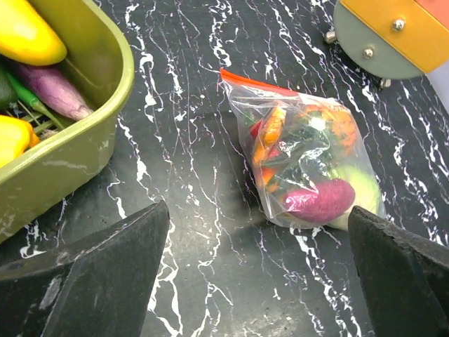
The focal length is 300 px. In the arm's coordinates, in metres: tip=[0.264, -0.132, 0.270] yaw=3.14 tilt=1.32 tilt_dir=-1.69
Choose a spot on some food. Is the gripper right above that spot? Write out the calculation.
Food: pixel (6, 24)
Where the gripper would land: (171, 266)
Offset right in the image ~ -0.197 m
Offset up in the image ~ 0.204 m
Image right, in the arm's axes = (cos(yaw), sin(yaw)) = (cos(3.14), sin(3.14)) = (-1.000, 0.002)
Image up, in the arm's axes = (-sin(yaw), cos(yaw)) = (-0.002, -1.000)
Move = offset right * image right + offset up * image up = -0.197 * (-1.000, 0.002) + 0.204 * (-0.002, -1.000) = (0.197, -0.204) m
Target = tip + move = (0.264, -0.132) + (0.197, -0.204) = (0.461, -0.336) m
Length of the move = sqrt(0.197**2 + (-0.204)**2) = 0.284 m
Lined up (within 0.02 m)? 0.284 >= 0.02, so no
